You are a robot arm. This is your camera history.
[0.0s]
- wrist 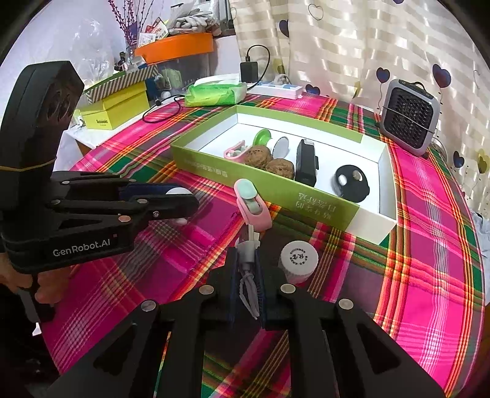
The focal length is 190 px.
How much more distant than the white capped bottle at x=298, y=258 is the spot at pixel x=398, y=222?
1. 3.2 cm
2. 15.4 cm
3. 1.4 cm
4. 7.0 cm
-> 1
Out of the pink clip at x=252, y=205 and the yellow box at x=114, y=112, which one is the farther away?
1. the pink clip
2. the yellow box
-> 2
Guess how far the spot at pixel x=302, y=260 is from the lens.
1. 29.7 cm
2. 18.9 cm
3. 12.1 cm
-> 3
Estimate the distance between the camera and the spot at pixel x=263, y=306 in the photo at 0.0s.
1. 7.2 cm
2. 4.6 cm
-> 1
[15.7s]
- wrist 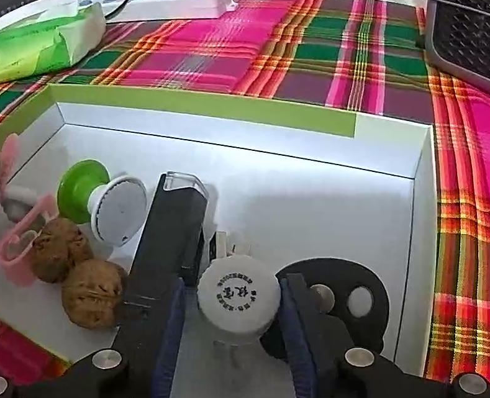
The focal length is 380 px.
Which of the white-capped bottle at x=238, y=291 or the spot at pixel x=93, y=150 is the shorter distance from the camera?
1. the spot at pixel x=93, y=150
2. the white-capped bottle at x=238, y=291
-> 2
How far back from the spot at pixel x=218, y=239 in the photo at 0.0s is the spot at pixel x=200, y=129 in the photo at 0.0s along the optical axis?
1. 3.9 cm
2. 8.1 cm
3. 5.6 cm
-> 2
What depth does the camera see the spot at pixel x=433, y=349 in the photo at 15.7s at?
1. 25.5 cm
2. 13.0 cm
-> 2
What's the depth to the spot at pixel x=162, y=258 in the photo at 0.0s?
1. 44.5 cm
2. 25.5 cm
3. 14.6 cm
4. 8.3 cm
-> 3
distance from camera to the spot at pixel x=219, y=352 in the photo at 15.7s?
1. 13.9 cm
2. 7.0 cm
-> 1
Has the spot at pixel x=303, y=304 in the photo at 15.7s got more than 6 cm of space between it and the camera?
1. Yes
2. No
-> 1
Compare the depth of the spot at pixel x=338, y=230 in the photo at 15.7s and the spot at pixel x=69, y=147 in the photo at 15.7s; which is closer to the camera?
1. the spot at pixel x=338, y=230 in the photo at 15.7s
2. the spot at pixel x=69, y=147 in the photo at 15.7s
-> 1
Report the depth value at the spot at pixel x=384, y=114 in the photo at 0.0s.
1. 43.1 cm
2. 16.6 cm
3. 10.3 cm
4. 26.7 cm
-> 4
